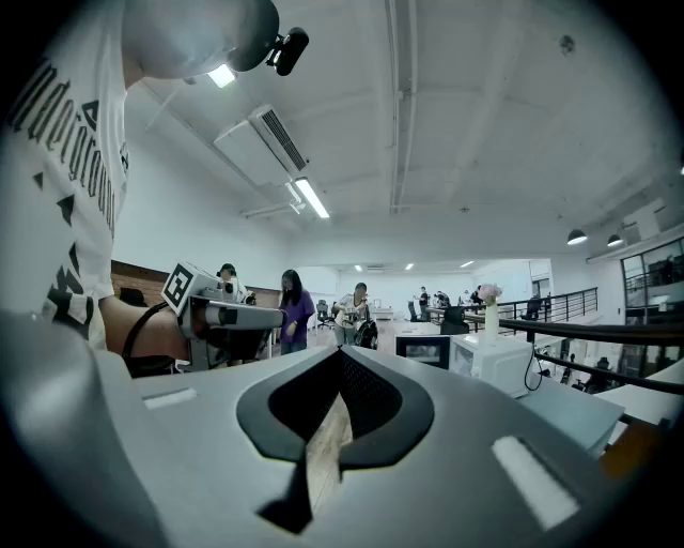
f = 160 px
the surface at (385,127) depth from viewpoint: 1.72 m
measured depth of the surface at (488,249): 3.15 m
measured distance the surface at (488,249) to the surface at (252,279): 5.57 m
camera-to-surface at (391,138) distance: 1.89 m
viewer distance to the surface at (402,191): 2.99 m
the surface at (394,256) rearward offset from the surface at (252,279): 0.59 m
the surface at (319,261) depth value: 4.30 m
